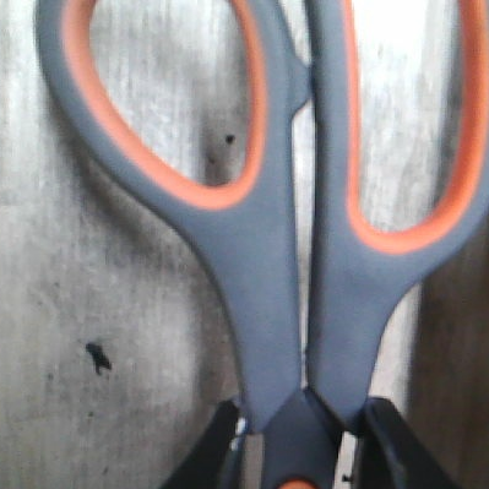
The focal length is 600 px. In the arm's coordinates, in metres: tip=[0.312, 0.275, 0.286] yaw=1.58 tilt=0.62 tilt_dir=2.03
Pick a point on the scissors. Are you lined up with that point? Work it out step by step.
Scissors: at (272, 245)
Spot straight below the gripper: (303, 444)
Error right in the image ≈ -0.008 m
Error up in the image ≈ 0.039 m
Image right, in the arm's axes = (cos(yaw), sin(yaw)) = (cos(1.58), sin(1.58)) = (-0.009, 1.000)
Image up, in the arm's axes = (-sin(yaw), cos(yaw)) = (-1.000, -0.009)
Move = error right · image right + error up · image up = -0.008 · (-0.009, 1.000) + 0.039 · (-1.000, -0.009) = (-0.039, -0.008) m
Target = tip + move = (0.312, 0.275) + (-0.039, -0.008) = (0.273, 0.267) m
Distance to move = √((-0.039)² + (-0.008)²) = 0.040 m
Lined up (within 0.02 m)? 0.040 ≥ 0.02, so no
